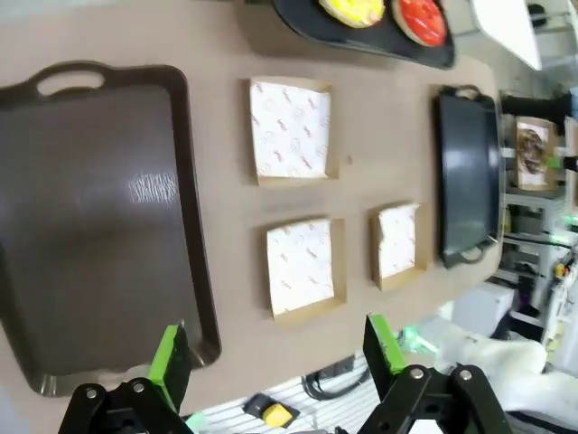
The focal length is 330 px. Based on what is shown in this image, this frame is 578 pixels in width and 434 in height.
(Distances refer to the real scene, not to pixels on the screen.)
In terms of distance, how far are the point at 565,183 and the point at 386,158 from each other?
2.123 metres

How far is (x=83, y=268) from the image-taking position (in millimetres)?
346

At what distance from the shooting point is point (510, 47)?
771mm

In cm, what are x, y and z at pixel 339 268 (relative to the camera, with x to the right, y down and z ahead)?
(9.0, 7.2, 51.5)

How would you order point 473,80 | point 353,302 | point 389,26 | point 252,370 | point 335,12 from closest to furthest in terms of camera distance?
point 335,12 < point 389,26 < point 252,370 < point 353,302 < point 473,80

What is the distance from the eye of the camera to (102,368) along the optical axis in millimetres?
369

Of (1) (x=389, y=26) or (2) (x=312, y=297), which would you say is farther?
(2) (x=312, y=297)

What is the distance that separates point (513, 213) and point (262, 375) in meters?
2.180

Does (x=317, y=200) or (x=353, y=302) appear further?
(x=353, y=302)

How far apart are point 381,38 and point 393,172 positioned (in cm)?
26.0

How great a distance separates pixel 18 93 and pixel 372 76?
54.1 centimetres

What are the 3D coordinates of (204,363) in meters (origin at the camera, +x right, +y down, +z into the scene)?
(-0.110, 0.196, 0.421)

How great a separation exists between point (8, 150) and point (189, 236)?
25.7 cm

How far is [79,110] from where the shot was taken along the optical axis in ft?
1.049

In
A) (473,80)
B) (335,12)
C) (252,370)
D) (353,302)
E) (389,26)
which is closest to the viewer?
(335,12)

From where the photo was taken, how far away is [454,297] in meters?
0.747

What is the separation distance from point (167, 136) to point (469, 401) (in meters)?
0.391

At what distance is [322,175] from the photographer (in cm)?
49.4

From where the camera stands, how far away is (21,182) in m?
0.296

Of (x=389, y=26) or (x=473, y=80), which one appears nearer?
(x=389, y=26)

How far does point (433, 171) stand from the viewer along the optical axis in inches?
24.86

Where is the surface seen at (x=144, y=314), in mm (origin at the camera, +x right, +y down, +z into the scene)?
(-181, 118, 390)

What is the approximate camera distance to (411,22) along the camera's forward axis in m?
0.371
